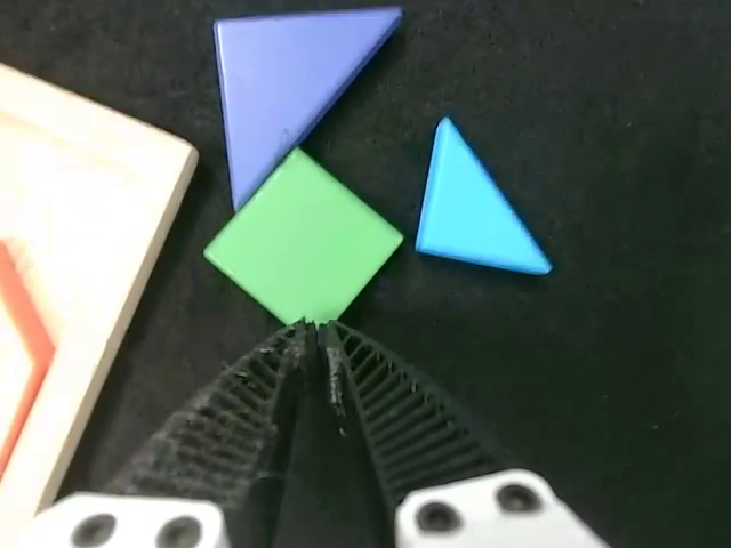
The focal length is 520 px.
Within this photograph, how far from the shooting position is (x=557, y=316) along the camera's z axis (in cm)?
14.3

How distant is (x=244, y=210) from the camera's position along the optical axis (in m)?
0.133

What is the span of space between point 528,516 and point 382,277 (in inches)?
3.00

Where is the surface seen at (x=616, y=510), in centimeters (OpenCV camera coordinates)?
(7.0, 6.7, 14.2)

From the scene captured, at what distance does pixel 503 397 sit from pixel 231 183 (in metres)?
0.093

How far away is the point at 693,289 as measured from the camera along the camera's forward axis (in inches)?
5.77

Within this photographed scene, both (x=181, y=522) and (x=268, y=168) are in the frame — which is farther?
(x=268, y=168)

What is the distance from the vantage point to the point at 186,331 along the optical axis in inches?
5.37

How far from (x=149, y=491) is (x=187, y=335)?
2.39 inches

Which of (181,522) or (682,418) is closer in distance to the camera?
(181,522)

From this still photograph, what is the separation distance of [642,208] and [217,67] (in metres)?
0.124

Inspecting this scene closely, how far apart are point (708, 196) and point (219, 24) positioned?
14.2 centimetres

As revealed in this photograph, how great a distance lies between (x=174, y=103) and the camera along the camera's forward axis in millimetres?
139

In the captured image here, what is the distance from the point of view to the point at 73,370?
13.2 centimetres

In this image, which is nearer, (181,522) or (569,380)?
(181,522)

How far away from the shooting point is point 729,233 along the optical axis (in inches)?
5.84

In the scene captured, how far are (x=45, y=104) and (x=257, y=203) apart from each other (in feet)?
0.202

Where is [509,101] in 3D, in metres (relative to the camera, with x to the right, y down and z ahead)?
(0.042, -0.046, 0.145)

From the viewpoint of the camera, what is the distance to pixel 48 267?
13.4 centimetres

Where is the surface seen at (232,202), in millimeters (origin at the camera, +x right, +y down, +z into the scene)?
(-34, -17, 138)

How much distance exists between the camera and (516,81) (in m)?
0.146
